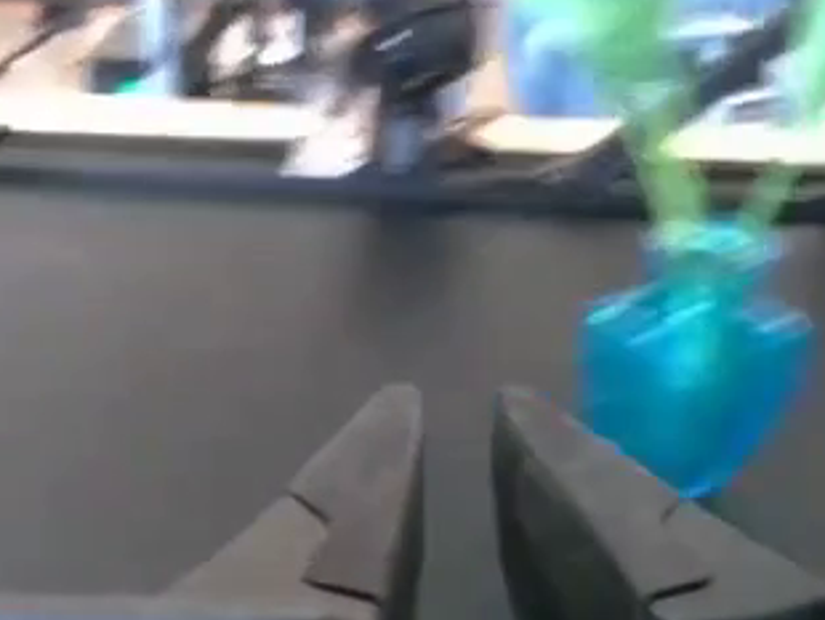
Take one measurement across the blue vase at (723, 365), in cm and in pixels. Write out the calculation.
Actual size ≈ 8.2 cm
Opposite edges: (626, 292), (783, 410)
Apparent size = √((783 - 626)² + (410 - 292)²) = 196 px
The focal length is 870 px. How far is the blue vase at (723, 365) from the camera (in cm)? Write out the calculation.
Distance = focal length · actual size / apparent size = 870 · 8.2 / 196 = 36.4 cm
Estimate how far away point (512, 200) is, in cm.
65.0
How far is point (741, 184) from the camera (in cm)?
66.7
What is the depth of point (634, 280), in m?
0.568
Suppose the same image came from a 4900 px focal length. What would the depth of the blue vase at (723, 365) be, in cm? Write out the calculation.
Distance = focal length · actual size / apparent size = 4900 · 8.2 / 196 = 205.0 cm
